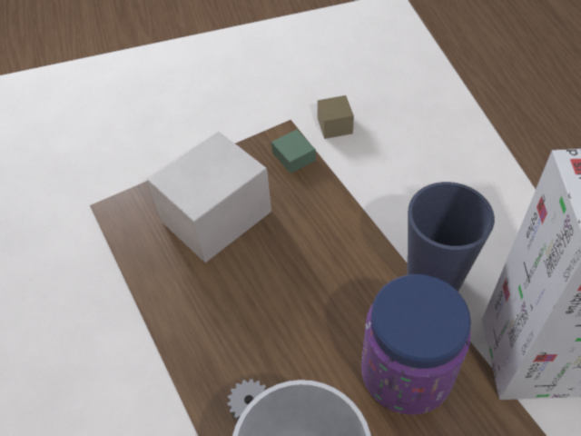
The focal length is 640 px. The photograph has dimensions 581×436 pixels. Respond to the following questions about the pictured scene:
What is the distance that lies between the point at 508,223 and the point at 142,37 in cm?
172.6

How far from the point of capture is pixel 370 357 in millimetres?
466

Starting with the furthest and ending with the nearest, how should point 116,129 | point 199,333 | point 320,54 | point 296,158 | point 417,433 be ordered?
point 320,54, point 116,129, point 296,158, point 199,333, point 417,433

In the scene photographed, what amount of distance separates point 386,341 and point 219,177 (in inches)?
8.82

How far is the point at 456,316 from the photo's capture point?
1.456 ft

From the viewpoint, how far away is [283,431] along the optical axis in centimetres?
46.6

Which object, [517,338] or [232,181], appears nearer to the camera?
[517,338]

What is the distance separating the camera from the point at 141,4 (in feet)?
7.190

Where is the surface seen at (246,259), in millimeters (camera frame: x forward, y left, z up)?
(598, 41, -39)

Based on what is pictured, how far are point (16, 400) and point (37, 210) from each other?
0.658 ft

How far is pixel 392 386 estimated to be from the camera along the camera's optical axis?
466 millimetres

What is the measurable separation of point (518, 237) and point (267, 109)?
0.358 metres

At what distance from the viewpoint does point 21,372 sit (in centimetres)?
54.1

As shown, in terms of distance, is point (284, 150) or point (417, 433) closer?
point (417, 433)

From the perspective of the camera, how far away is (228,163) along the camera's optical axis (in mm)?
584

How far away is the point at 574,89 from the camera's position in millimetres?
1850

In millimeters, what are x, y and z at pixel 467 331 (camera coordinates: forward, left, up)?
(437, -121, -78)
